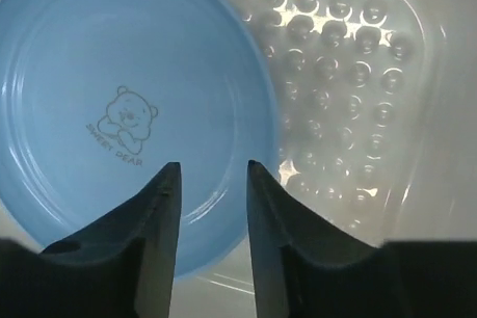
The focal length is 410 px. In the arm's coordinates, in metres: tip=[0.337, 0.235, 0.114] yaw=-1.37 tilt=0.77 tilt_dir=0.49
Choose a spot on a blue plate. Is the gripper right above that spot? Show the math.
Blue plate: pixel (116, 68)
Going straight down, the gripper lands at: (254, 134)
Gap right in the picture ~ -0.088 m
Gap up in the picture ~ 0.036 m
Picture right, in the arm's axes = (cos(yaw), sin(yaw)) = (cos(-1.37), sin(-1.37)) = (0.199, -0.980)
Picture up, in the arm's axes = (-sin(yaw), cos(yaw)) = (0.980, 0.199)
Move = gap right * picture right + gap up * picture up = -0.088 * (0.199, -0.980) + 0.036 * (0.980, 0.199) = (0.018, 0.093) m
New position = tip + move = (0.337, 0.235) + (0.018, 0.093) = (0.355, 0.328) m
Distance to move = sqrt(0.018**2 + 0.093**2) = 0.095 m
Lined up (within 0.02 m)? 0.095 >= 0.02, so no
